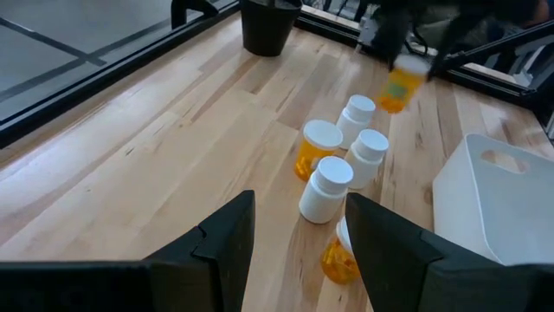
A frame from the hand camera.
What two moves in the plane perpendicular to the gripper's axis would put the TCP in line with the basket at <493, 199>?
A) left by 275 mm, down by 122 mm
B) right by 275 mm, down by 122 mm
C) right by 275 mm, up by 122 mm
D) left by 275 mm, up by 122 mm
B)
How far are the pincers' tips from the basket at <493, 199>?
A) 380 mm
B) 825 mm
A)
